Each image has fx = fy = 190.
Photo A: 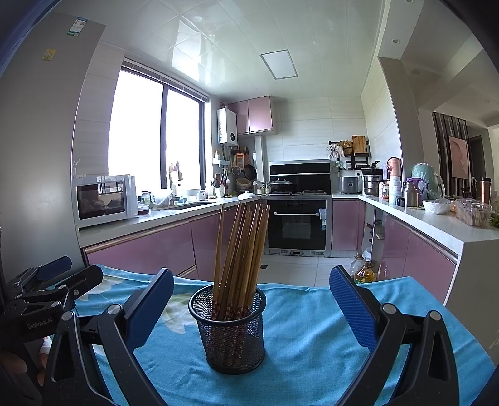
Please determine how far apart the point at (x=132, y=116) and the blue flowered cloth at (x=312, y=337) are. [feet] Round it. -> 6
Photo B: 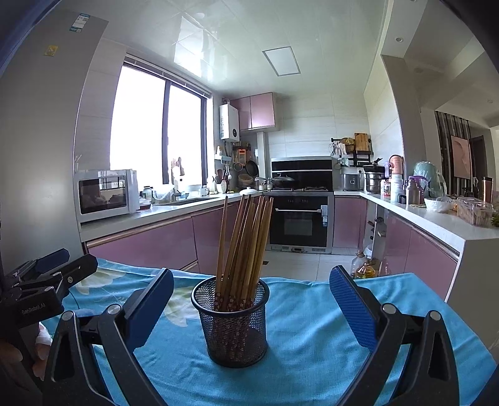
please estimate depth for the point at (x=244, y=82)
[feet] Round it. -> 7
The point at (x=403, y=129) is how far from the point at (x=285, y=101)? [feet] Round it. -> 6
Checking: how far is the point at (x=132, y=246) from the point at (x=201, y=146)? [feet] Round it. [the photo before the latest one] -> 6
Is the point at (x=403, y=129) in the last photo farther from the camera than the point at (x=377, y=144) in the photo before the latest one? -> no
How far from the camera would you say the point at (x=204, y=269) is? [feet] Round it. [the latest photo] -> 4
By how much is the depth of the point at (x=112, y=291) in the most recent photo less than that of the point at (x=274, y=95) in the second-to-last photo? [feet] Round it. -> 7
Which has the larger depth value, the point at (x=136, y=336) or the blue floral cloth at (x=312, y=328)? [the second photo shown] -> blue floral cloth at (x=312, y=328)
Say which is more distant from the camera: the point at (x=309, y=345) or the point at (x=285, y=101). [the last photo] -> point at (x=285, y=101)
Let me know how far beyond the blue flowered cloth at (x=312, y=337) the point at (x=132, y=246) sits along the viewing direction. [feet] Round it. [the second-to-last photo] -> 2
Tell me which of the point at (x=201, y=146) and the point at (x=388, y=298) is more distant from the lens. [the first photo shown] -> point at (x=201, y=146)
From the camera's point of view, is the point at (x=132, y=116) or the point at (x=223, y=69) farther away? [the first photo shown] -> point at (x=223, y=69)
